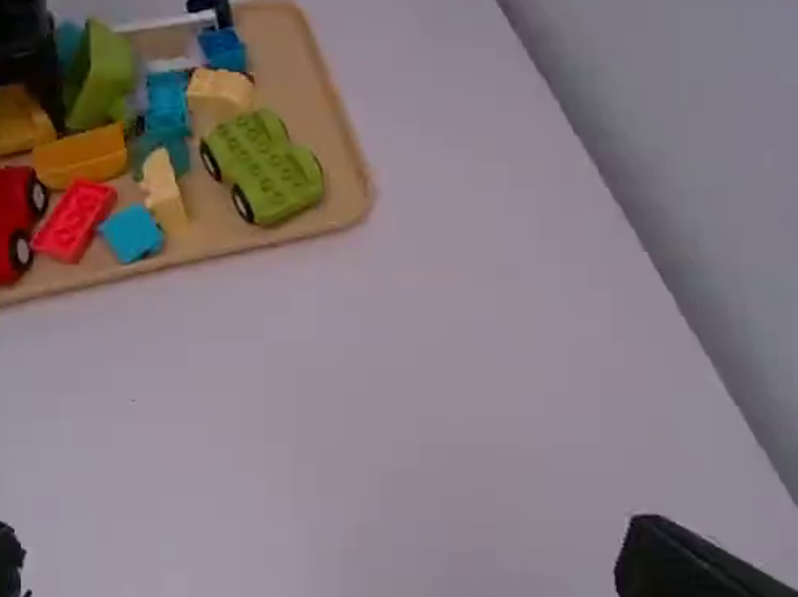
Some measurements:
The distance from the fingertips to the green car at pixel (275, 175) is 37 cm.
